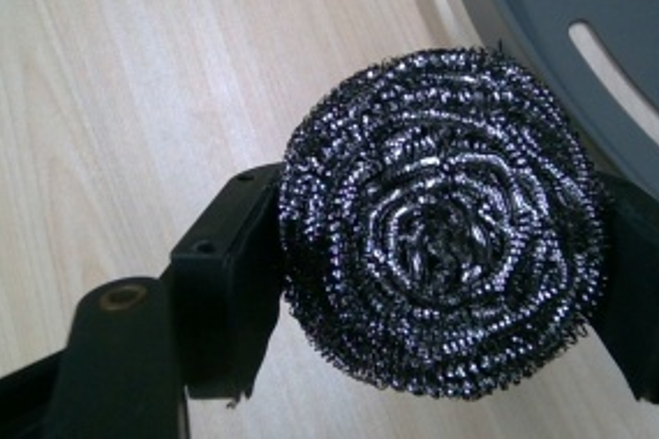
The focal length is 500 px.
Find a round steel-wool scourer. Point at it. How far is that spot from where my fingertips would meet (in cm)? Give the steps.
Where the fingertips would meet: pixel (415, 200), depth: about 11.2 cm
Round steel-wool scourer: pixel (440, 192), depth: about 7.0 cm
Ahead = object depth - fingertip depth = 7.0 - 11.2 = -4.2 cm
Right of the fingertips: about 0.0 cm
Down from the fingertips: about -0.4 cm
Straight-line distance = sqrt(ahead^2 + right^2 + down^2) = sqrt((-4.2)^2 + 0.0^2 + (-0.4)^2) = 4.2 cm
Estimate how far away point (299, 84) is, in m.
0.18
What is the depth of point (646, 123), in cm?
16.6
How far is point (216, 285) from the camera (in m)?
0.07
